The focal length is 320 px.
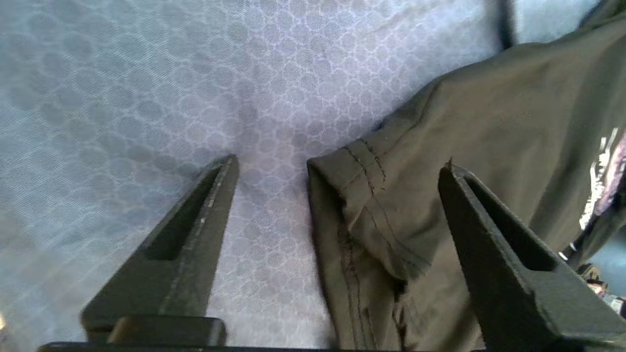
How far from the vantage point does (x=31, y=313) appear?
0.11 m
